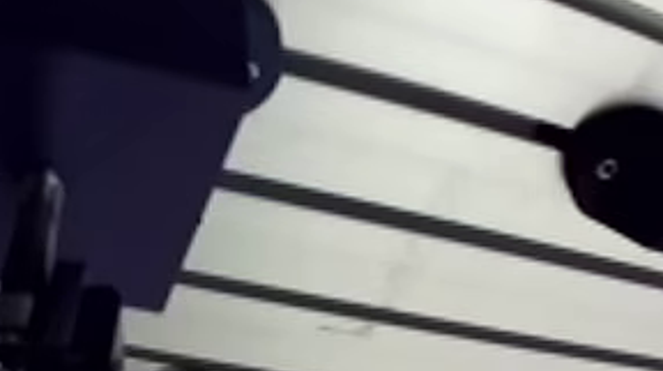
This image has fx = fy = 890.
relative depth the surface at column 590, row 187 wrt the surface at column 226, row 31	10 cm
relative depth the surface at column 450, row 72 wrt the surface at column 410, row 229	-5 cm
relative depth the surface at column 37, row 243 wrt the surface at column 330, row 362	-19 cm
